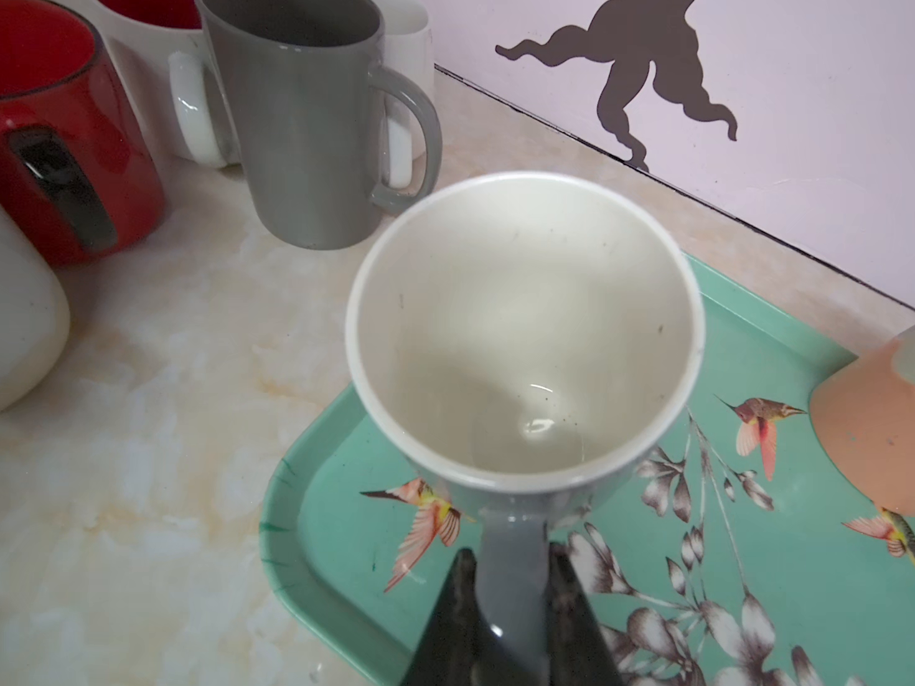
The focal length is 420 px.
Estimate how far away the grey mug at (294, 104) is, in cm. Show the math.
Actual span ≈ 8.8 cm
Edges: (232, 123), (400, 74)
Apparent span = √((400 − 232)² + (123 − 74)²) = 175 px
Distance = focal length × actual span / apparent span = 420 × 8.8 / 175 = 21.1 cm
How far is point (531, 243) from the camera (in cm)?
12.9
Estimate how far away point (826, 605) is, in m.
0.218
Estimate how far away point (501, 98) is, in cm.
46.4
